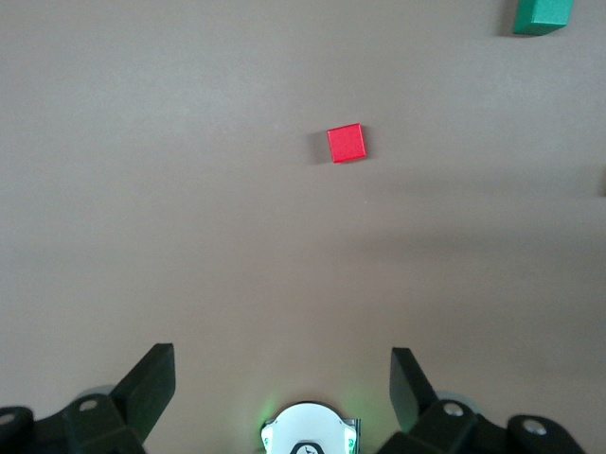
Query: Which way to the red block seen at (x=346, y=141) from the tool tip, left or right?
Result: right
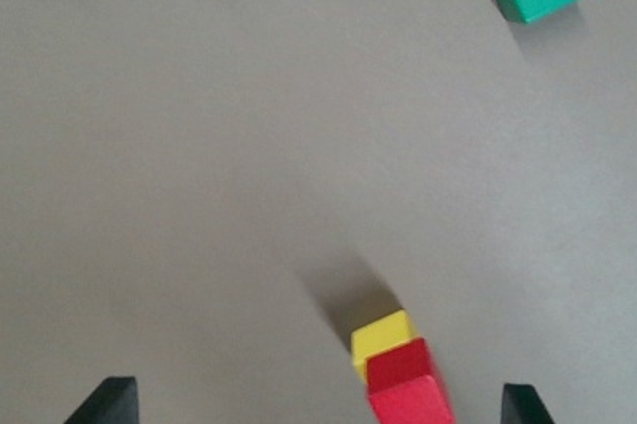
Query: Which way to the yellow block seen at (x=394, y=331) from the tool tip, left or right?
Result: right
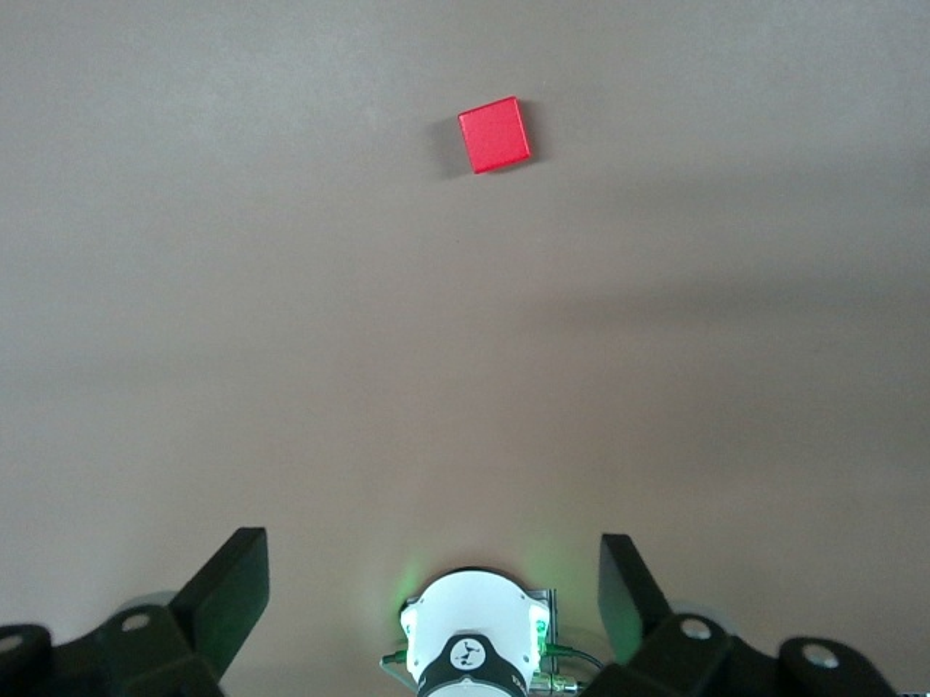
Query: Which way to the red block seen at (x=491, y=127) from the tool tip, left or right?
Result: right
